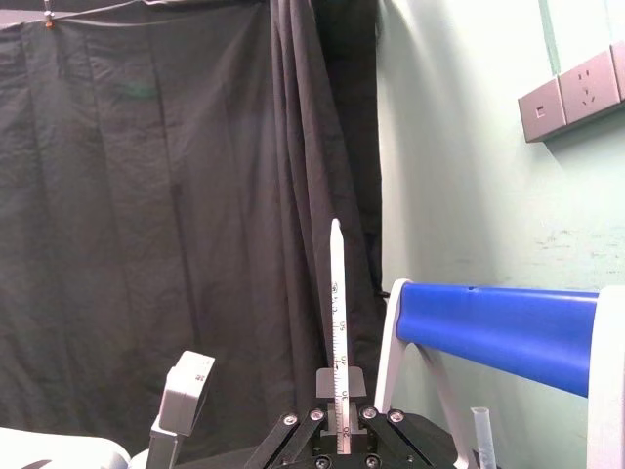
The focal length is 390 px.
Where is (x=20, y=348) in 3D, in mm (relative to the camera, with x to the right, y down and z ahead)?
(-868, 315, 1116)

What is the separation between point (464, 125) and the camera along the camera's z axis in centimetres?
92.1

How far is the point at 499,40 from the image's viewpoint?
2.589ft

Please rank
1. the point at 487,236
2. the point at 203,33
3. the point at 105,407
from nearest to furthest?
the point at 487,236
the point at 105,407
the point at 203,33

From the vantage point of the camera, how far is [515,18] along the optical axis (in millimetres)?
746

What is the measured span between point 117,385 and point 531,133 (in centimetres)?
123.9

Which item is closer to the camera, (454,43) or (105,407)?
(454,43)

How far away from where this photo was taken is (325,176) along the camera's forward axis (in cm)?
91.0

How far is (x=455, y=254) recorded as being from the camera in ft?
3.300

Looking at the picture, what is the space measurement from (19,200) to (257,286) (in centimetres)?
75.8

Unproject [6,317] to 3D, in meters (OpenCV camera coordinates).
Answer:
(-0.910, 0.224, 1.119)

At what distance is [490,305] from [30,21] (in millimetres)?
1525

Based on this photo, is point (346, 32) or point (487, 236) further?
point (346, 32)

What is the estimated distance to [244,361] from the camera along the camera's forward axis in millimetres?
1152

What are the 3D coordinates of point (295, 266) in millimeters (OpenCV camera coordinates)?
(-54, 66, 1003)

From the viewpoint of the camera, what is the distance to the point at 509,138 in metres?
0.794

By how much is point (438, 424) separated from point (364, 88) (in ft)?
3.394

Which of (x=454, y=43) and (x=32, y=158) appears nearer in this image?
(x=454, y=43)

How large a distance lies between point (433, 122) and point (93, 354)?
117.9 cm

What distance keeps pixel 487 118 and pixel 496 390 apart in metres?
0.626

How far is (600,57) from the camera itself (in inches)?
22.24

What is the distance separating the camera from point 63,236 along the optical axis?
113.8 cm

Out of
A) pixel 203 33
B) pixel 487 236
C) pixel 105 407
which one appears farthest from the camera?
pixel 203 33
